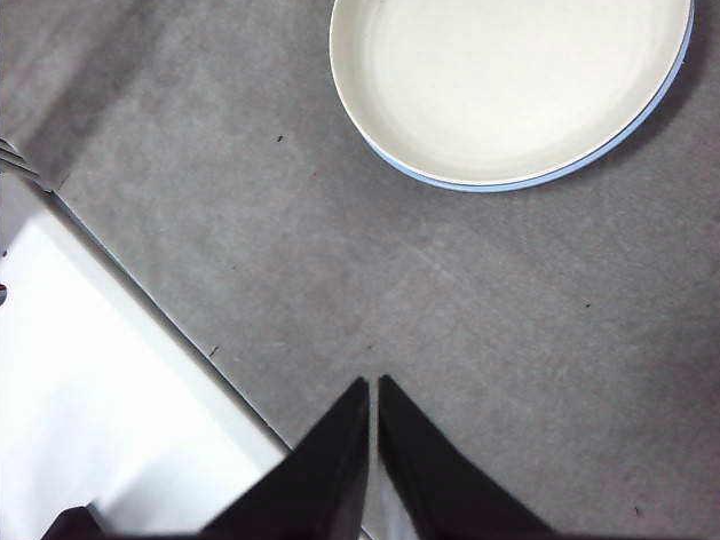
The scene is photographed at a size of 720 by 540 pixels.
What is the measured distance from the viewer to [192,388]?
357 millimetres

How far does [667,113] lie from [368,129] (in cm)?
16.9

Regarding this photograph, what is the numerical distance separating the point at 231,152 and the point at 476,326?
223 millimetres

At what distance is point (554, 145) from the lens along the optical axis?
29.0 cm

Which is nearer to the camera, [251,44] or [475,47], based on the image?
[475,47]

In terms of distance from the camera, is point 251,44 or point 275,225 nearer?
point 275,225

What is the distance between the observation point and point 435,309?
0.31 meters

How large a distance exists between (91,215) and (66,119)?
0.10 metres

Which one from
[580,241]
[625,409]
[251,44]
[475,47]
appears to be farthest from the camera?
[251,44]

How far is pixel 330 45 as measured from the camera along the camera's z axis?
0.34 metres

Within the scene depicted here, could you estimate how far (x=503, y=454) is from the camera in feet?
0.91

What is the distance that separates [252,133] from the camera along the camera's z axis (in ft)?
1.26

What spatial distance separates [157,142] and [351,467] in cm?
39.1

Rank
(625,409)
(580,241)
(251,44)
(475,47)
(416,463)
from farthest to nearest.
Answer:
(251,44), (475,47), (580,241), (625,409), (416,463)

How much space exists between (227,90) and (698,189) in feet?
1.07

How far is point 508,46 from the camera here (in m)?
0.32

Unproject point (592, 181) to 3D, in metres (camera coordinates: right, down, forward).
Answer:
(0.130, -0.050, 0.287)

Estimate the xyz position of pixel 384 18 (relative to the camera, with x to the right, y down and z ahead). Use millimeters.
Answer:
(17, -174, 359)

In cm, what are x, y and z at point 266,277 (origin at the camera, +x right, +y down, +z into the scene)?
(-6.4, 0.5, 35.6)

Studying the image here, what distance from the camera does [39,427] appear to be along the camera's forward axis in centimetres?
40.1

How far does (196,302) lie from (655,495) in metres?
0.30

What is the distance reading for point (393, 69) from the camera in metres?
0.35

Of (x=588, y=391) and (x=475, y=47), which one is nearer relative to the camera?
(x=588, y=391)
